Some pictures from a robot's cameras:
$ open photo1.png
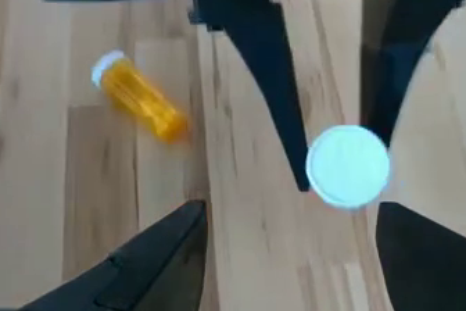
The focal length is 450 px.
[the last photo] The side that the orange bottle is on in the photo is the left.
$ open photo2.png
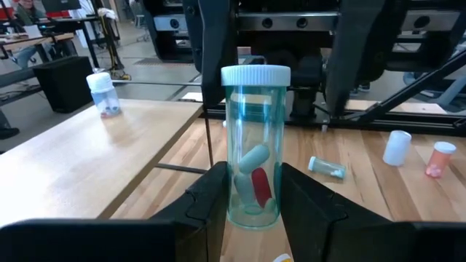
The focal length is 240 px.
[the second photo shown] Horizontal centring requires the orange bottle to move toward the left.
